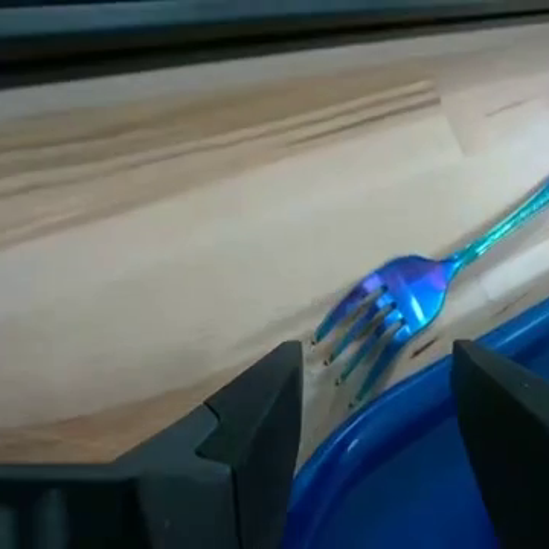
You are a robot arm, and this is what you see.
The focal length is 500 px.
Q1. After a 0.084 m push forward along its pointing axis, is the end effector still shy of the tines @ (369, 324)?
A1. No

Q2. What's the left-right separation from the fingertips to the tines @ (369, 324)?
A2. Left 0.001 m

